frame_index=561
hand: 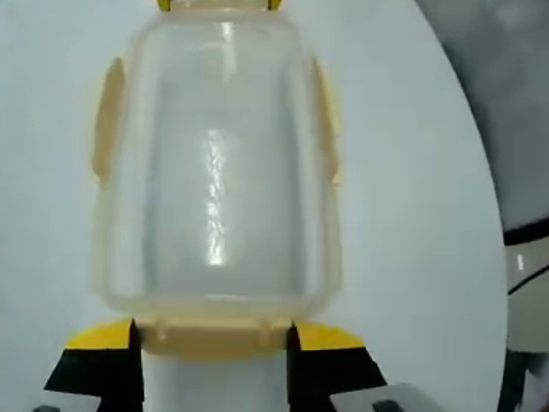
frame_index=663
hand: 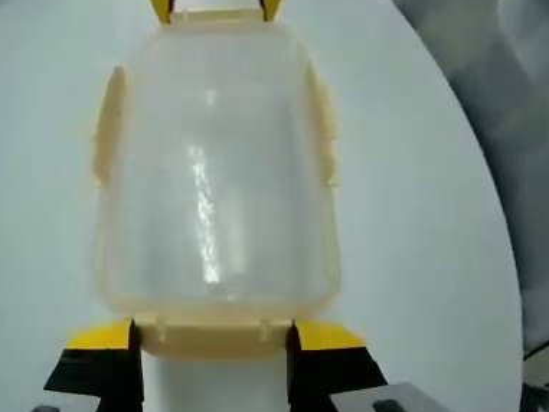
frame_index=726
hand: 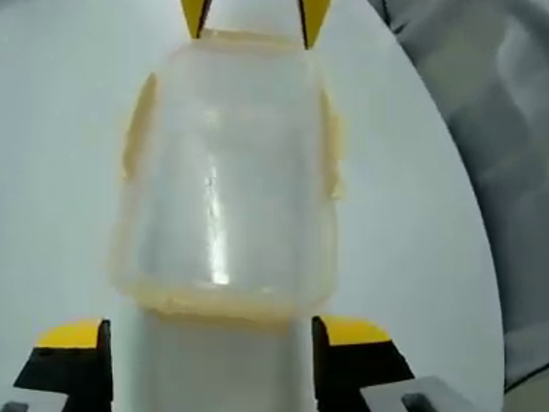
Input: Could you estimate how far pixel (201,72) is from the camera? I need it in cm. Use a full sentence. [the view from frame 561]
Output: Seen from the camera, pixel (201,72) lies at a depth of 19.9 cm.
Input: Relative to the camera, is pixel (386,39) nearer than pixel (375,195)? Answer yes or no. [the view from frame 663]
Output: no
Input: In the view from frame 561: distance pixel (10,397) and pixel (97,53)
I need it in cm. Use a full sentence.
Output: Measured point to point, pixel (10,397) and pixel (97,53) are 34.7 cm apart.
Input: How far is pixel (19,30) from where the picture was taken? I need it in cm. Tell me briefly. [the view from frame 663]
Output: By my estimate, pixel (19,30) is 24.6 cm from the camera.
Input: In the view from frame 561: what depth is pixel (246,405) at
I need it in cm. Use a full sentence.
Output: From where the picture was taken, pixel (246,405) is about 18.8 cm away.
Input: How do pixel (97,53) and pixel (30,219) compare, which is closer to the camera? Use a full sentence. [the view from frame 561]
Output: In the comparison between pixel (97,53) and pixel (30,219), the closer to the camera is pixel (30,219).
